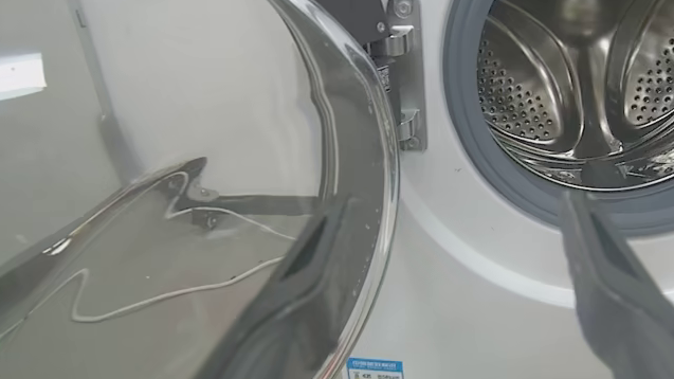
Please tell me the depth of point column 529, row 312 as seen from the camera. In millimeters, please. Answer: approx. 533 millimeters
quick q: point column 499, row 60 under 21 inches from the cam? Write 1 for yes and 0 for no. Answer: 0
